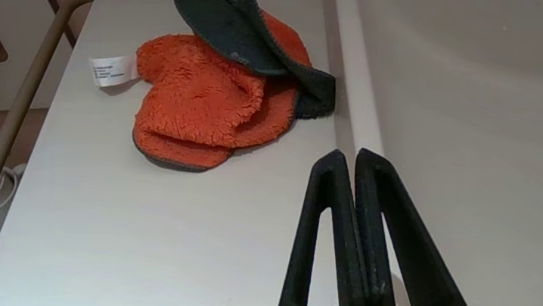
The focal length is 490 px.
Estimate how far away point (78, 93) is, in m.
0.389
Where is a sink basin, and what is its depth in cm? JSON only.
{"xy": [526, 46], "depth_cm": 44.7}
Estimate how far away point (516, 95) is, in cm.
44.7
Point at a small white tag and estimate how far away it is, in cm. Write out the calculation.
Pixel: (113, 69)
Edges: (92, 73), (136, 68)
Span in pixels = sqrt((136 - 92)^2 + (73 - 68)^2) = 44 px
True span ≈ 3.2 cm
Distance from the camera = focal length * true span / span in pixels = 490 * 3.2 / 44 = 35.6 cm
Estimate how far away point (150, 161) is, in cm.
34.4
